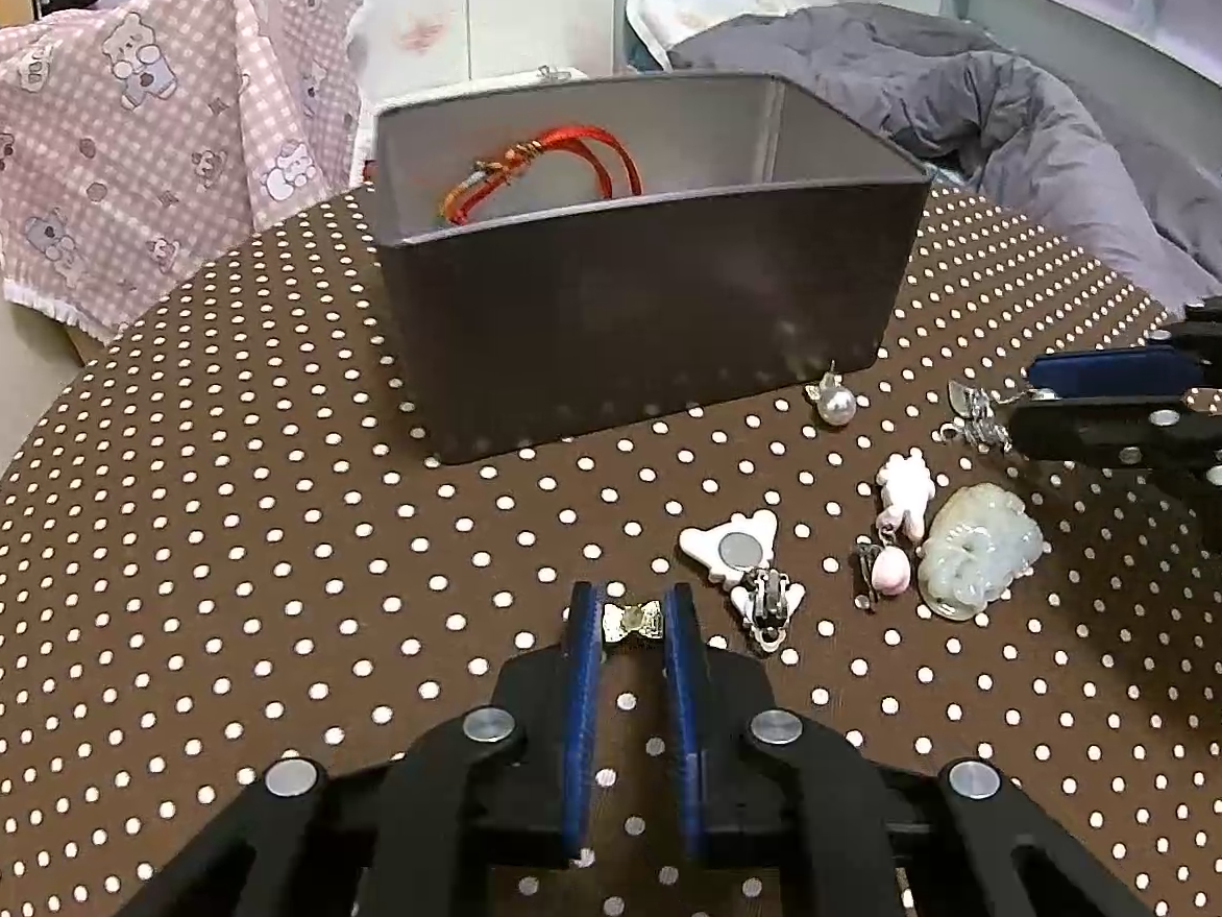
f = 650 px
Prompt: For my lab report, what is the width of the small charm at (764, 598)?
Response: 1.4 cm.

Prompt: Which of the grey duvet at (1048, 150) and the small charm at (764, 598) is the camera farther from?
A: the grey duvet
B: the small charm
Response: A

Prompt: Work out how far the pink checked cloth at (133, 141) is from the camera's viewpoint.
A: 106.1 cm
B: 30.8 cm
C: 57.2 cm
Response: C

